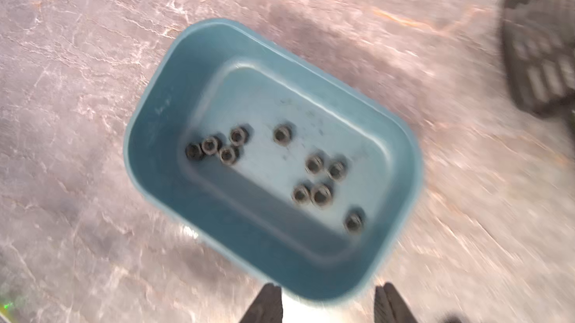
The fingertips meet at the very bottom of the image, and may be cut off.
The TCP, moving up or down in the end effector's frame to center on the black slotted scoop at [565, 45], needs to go 6 cm up.
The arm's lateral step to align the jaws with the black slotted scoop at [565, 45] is 21 cm right.
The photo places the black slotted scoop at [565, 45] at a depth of 23 cm.
